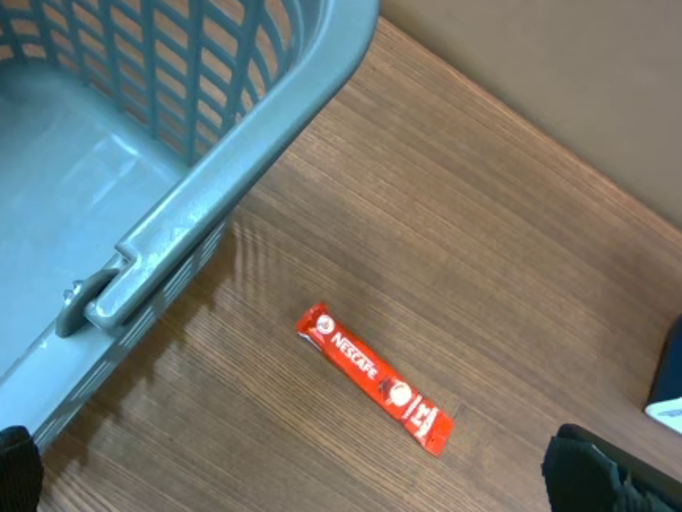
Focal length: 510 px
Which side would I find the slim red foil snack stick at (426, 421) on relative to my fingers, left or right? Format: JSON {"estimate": "right"}
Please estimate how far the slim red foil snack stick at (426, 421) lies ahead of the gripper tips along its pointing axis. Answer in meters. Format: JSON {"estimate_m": 0.25}
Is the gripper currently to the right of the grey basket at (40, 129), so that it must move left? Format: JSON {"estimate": true}
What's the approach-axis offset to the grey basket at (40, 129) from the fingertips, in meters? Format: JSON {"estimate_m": 0.34}
